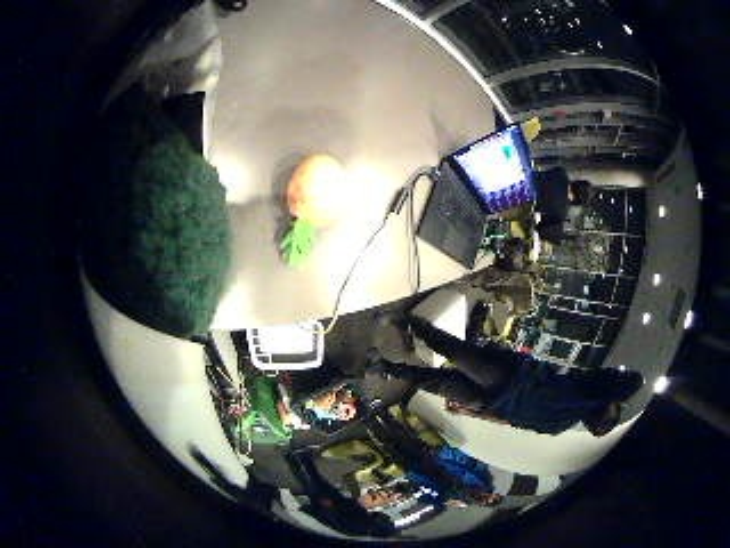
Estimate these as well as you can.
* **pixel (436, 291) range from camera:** 152.5 centimetres
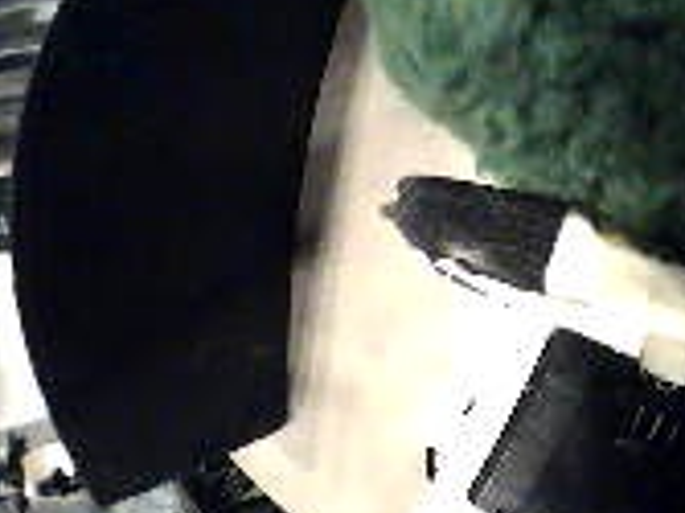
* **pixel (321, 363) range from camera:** 17.3 centimetres
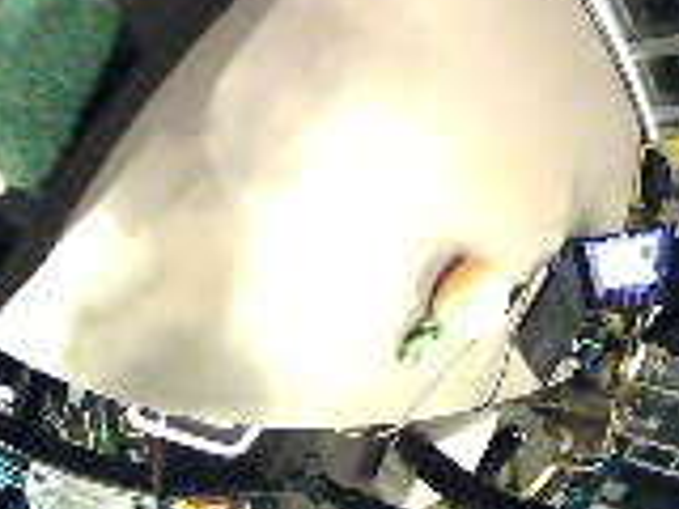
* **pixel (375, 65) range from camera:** 29.8 centimetres
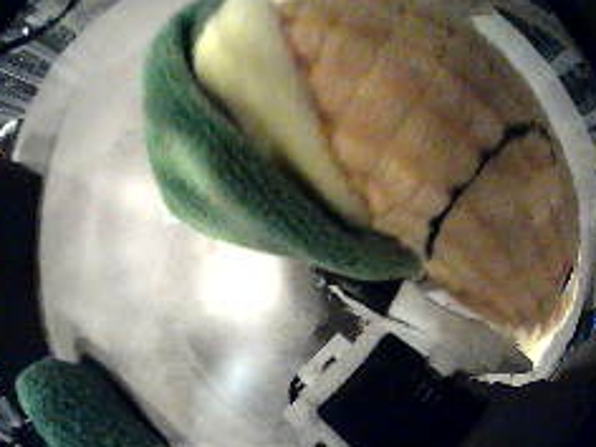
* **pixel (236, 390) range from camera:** 7.3 centimetres
